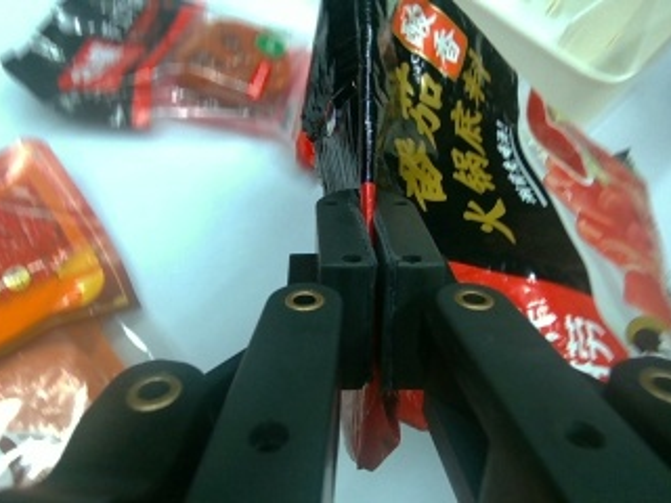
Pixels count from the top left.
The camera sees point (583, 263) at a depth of 14 cm.
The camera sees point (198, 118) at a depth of 23 cm.
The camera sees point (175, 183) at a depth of 21 cm.
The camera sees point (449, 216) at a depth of 13 cm.
